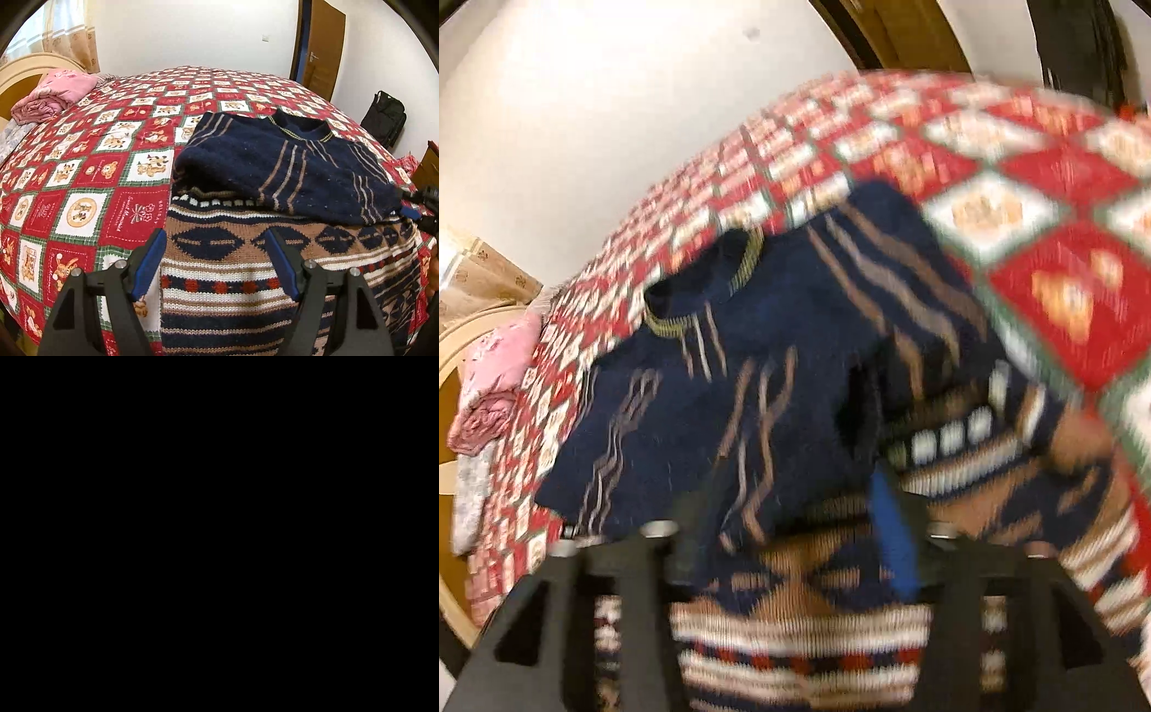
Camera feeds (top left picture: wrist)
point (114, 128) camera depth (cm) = 33.5
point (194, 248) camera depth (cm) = 14.7
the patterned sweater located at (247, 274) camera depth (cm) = 13.2
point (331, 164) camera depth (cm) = 23.2
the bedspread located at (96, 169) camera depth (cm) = 23.4
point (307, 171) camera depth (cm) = 20.6
